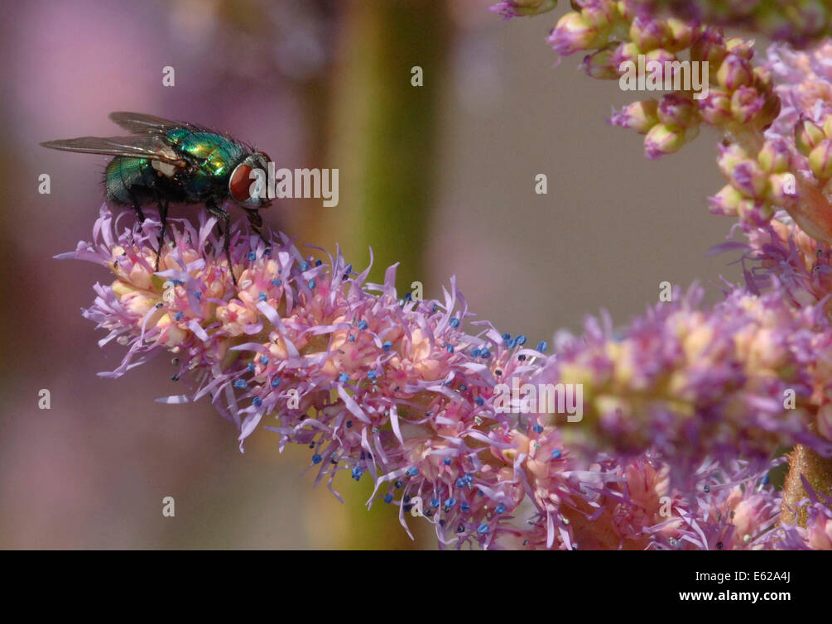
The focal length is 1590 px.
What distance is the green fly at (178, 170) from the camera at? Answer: 8 cm
